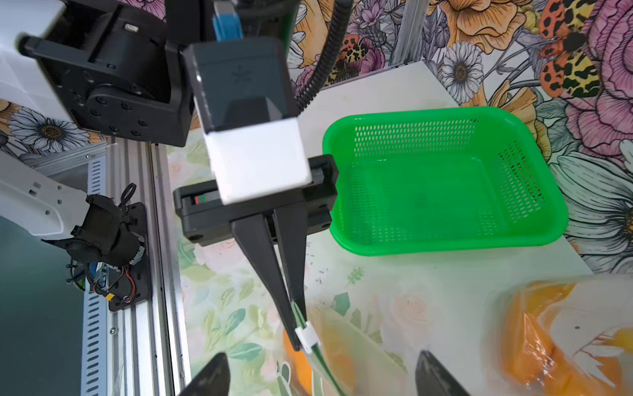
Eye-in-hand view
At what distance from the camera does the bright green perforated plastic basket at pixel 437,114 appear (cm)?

48.9 centimeters from the camera.

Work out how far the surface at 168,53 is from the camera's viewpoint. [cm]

The depth is 15.7 centimeters.

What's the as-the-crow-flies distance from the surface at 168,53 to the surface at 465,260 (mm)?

Looks like 497 millimeters.

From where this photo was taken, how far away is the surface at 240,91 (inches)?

Somewhere near 3.2 inches.

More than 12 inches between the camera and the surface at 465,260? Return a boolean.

true

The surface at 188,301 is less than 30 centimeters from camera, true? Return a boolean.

false

